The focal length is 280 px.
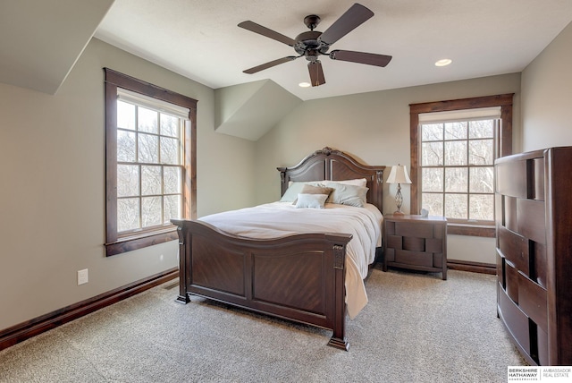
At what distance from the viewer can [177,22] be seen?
7.53ft

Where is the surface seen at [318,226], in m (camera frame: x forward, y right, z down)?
(2.29, 0.27, 0.29)

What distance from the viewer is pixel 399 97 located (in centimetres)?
398

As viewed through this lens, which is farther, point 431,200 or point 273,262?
point 431,200

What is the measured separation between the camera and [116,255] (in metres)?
2.74

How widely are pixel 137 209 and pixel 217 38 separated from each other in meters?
1.98

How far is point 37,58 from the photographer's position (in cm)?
191

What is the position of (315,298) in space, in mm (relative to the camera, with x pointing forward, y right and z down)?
(2072, 219, 805)

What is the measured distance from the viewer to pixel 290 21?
89.2 inches

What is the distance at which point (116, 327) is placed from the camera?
7.24ft

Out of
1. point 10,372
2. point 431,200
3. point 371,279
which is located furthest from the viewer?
point 431,200

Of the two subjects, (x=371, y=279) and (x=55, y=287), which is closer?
(x=55, y=287)

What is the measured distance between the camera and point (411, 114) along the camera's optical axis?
3900 mm

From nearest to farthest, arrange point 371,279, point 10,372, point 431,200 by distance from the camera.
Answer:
point 10,372 < point 371,279 < point 431,200

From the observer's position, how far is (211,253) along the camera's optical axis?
2.52 m

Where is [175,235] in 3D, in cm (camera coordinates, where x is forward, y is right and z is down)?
(340, -137, 55)

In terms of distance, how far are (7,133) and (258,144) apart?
133 inches

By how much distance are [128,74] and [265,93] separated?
1.71 meters

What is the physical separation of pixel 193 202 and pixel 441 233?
123 inches

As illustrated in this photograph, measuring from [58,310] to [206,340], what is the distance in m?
1.34

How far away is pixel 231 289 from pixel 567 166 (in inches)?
93.5

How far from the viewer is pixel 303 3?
201 cm

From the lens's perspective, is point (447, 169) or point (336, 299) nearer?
point (336, 299)
